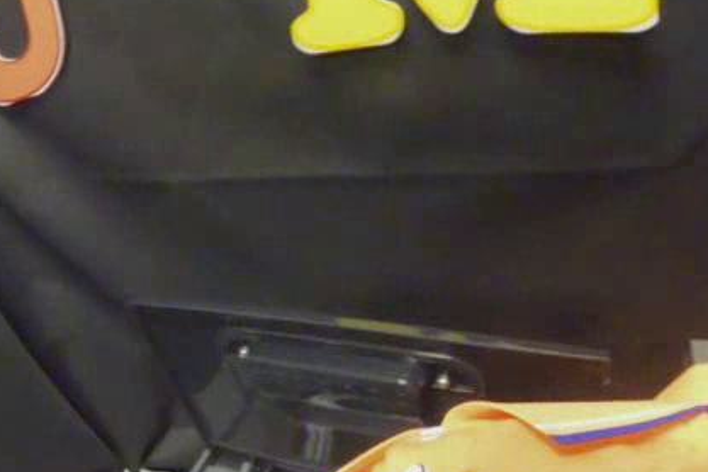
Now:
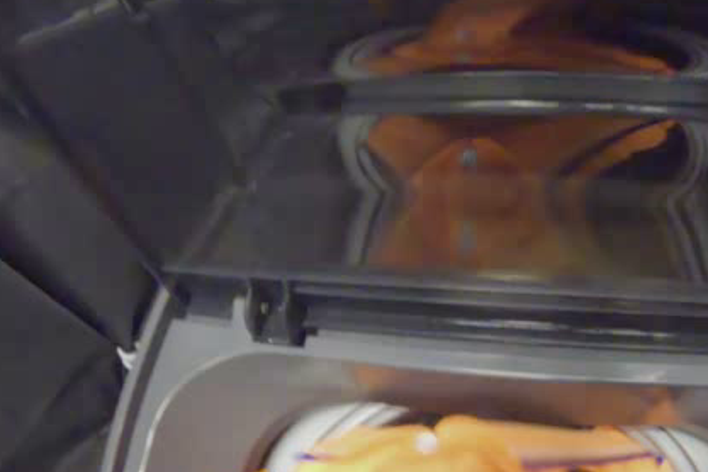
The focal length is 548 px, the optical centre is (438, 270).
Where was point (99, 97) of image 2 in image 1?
[200, 376]
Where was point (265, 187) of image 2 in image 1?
[264, 424]
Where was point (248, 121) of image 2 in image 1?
[261, 403]
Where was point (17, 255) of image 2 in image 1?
[66, 381]
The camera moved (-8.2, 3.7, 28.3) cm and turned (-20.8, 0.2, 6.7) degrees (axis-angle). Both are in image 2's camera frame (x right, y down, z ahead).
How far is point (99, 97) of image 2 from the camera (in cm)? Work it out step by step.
Same point in image 1: (200, 376)
Lens distortion: too large to triangulate
Depth by eye ≈ 15.2 cm
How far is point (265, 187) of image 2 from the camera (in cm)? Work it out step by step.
Same point in image 1: (264, 424)
Lens distortion: too large to triangulate
Depth by eye ≈ 18.4 cm
